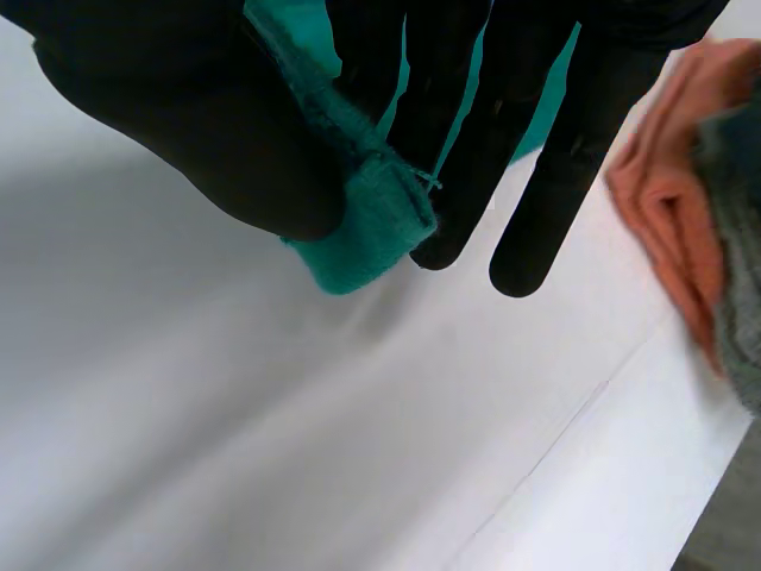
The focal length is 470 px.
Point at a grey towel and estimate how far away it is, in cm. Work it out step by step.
Position in the image: (739, 220)
Edge pixels: (718, 114), (754, 413)
Apparent span = sqrt((754 - 718)**2 + (413 - 114)**2) = 301 px
Physical span ~ 18.4 cm
Depth = focal length * physical span / apparent span = 470 * 18.4 / 301 = 28.7 cm
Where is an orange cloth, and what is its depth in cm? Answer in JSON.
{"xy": [659, 195], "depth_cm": 28.4}
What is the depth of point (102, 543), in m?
0.166
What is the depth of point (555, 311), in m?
0.272
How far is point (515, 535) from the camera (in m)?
0.243
